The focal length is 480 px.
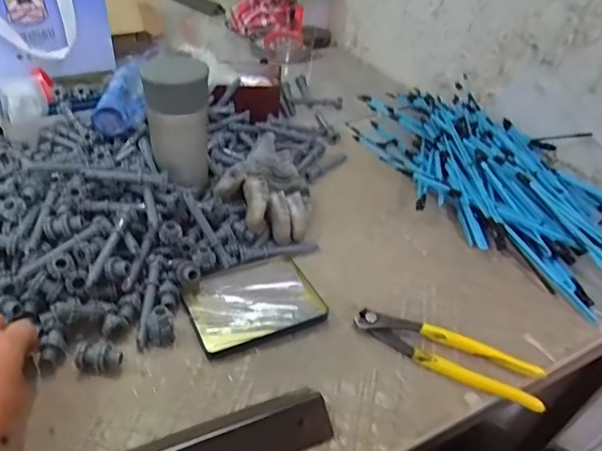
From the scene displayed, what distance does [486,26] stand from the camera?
77.6 cm

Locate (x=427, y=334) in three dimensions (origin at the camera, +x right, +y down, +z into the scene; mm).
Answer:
(118, 104, 468)

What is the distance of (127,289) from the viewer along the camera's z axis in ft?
1.45

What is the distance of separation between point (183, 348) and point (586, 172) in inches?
23.27

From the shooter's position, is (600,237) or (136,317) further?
(600,237)

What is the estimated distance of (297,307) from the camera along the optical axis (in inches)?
18.72

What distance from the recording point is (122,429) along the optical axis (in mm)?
363

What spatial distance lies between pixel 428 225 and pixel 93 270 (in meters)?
0.40

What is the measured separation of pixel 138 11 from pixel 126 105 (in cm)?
38.6

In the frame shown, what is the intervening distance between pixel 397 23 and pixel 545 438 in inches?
30.51

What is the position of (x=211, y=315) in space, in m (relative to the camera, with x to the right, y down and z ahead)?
(-0.090, 0.090, 0.461)

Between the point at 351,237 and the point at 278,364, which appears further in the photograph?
the point at 351,237

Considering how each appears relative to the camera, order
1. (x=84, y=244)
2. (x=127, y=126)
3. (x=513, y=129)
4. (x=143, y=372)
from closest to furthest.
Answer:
(x=143, y=372), (x=84, y=244), (x=127, y=126), (x=513, y=129)

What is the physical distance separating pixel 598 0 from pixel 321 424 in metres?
0.60

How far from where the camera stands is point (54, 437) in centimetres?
34.8

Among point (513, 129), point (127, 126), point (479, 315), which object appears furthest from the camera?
point (513, 129)

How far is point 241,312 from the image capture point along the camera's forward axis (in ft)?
1.55

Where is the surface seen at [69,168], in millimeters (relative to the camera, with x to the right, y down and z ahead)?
(-256, -63, 500)

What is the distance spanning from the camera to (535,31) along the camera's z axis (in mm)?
708

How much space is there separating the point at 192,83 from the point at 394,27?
1.874ft

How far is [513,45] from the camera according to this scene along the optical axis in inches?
29.20

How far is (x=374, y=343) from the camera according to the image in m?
0.46
